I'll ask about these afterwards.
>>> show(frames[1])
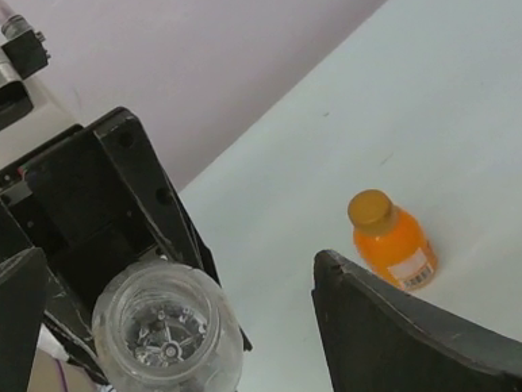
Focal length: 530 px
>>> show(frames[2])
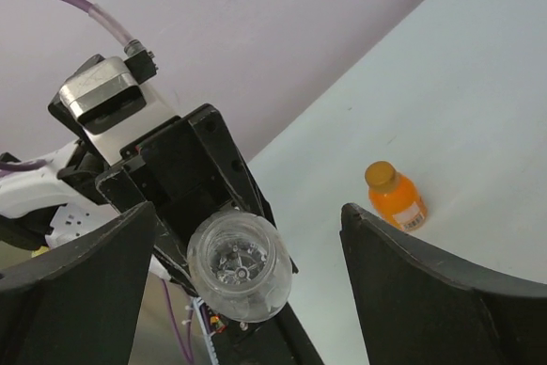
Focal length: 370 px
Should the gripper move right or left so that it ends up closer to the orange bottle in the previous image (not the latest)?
right
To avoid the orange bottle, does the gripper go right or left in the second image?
left
